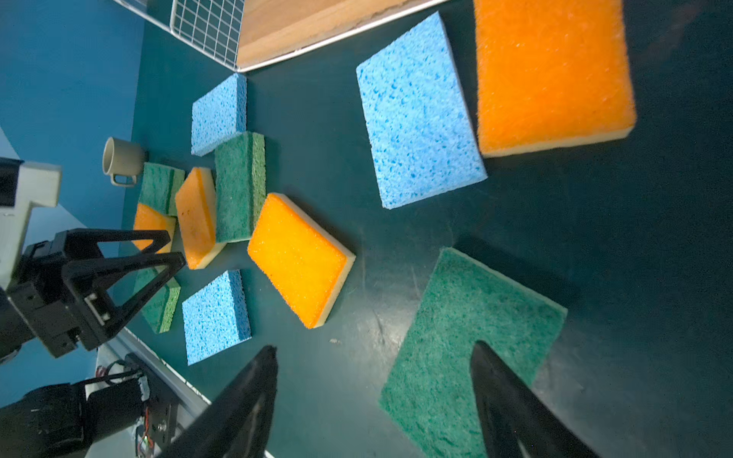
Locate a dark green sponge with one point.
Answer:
(468, 341)

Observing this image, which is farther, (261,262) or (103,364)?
(103,364)

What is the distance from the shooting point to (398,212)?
0.21m

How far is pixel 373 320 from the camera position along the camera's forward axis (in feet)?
0.70

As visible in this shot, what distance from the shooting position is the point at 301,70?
0.926 feet

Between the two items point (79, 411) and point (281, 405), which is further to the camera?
point (79, 411)

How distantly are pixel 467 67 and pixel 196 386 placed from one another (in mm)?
472

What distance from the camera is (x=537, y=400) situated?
0.07m

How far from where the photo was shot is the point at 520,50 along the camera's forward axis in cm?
15.5

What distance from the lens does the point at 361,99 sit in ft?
0.78

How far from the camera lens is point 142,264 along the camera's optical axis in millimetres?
257

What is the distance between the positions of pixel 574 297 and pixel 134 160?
68.3 cm

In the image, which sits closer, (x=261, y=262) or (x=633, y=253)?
(x=633, y=253)

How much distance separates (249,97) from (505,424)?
379 millimetres

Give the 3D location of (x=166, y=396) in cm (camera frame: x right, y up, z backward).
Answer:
(-29.5, -24.6, -38.0)

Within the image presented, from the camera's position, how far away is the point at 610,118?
0.13 meters

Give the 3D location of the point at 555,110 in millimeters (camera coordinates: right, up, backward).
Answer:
(105, 56, -143)

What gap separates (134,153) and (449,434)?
655 millimetres
